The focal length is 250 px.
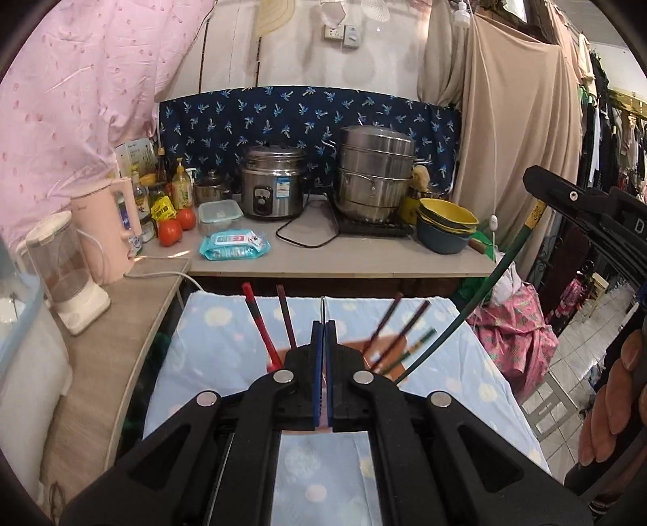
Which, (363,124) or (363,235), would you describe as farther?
(363,124)

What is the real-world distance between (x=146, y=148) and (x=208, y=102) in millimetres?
347

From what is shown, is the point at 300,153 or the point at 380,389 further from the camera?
the point at 300,153

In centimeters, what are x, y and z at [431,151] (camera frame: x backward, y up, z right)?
(-100.8, 52.2, 50.2)

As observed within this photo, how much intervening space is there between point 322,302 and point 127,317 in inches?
17.56

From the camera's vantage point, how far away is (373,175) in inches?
29.56

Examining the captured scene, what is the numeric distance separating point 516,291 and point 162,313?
4.133 feet

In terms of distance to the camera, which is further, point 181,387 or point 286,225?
point 286,225

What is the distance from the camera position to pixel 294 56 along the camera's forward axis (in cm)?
85.8

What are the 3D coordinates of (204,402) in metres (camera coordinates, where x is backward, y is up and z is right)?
(-0.062, -0.043, -0.037)

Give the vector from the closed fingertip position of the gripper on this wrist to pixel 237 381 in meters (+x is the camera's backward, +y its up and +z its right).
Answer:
(-0.239, -0.168, -0.148)

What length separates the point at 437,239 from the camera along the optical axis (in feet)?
2.60

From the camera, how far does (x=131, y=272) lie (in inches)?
20.08

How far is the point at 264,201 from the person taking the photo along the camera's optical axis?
825 millimetres

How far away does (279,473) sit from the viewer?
0.25 meters

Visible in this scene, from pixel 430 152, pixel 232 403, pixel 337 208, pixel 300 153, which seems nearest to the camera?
pixel 232 403

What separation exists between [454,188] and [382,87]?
2.024 feet

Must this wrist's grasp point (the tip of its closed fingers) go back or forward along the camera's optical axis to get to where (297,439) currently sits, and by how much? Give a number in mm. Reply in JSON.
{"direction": "forward", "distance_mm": 170}

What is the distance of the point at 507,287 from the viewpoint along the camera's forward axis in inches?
34.11

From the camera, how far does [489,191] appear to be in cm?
102.1

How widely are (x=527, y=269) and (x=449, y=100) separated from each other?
96.5 centimetres

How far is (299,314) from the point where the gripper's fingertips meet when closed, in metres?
0.41

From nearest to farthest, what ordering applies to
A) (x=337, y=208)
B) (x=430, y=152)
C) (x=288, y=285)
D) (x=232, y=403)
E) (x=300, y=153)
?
(x=232, y=403), (x=288, y=285), (x=300, y=153), (x=337, y=208), (x=430, y=152)

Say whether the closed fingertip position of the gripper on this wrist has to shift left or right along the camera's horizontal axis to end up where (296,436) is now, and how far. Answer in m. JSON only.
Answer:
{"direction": "left", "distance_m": 0.042}

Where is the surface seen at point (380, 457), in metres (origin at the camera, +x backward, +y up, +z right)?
(-0.047, -0.049, 0.014)

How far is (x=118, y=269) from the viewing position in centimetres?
47.1

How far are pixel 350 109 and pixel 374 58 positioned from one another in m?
0.35
